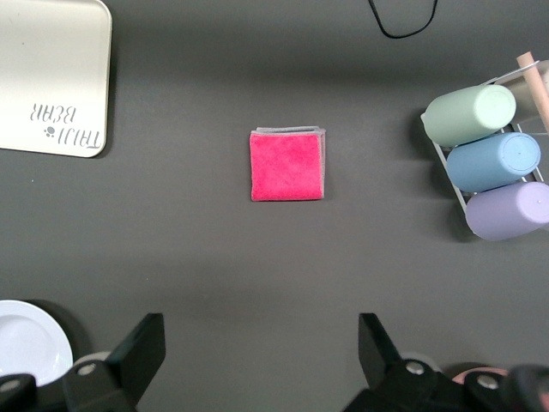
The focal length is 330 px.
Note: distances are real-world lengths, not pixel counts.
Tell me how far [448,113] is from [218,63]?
0.368 meters

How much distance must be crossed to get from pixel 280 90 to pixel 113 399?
0.533 metres

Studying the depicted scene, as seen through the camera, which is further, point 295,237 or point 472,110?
point 295,237

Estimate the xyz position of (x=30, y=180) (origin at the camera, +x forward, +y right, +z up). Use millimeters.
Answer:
(602, -452, 49)

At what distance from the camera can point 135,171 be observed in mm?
586

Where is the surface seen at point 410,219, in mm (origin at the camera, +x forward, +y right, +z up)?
(564, 227, -21)

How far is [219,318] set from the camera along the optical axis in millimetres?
603

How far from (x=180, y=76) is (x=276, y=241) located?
0.328m

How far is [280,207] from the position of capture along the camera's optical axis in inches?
22.67

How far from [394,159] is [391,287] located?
0.725 ft

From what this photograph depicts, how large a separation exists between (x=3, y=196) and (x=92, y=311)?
0.882 ft

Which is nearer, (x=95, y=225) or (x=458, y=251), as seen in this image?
(x=458, y=251)

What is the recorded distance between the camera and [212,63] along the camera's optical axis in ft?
1.835

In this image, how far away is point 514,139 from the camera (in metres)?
0.398

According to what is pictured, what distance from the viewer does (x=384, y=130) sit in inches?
21.74

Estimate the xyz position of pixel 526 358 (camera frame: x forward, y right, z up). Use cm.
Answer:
(57.5, 43.5, -26.4)

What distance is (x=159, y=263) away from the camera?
0.600 meters

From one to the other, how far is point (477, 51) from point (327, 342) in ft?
1.809

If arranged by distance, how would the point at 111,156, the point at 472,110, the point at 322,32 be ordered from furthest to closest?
1. the point at 111,156
2. the point at 322,32
3. the point at 472,110

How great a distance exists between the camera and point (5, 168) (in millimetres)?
603

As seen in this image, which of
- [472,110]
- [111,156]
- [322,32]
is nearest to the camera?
[472,110]

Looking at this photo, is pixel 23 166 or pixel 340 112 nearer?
pixel 340 112

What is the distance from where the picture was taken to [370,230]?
570mm
